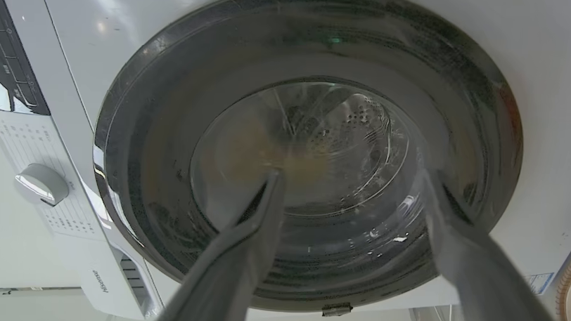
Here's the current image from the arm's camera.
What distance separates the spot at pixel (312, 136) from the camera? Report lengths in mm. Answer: 462 mm from the camera.
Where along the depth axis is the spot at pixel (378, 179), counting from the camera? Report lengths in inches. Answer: It's about 20 in away.
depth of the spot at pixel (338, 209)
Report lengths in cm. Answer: About 54 cm from the camera.
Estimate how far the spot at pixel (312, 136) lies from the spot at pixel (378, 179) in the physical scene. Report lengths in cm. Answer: roughly 12 cm
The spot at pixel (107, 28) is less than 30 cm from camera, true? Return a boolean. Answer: false
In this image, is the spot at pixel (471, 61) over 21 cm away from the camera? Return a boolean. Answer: true
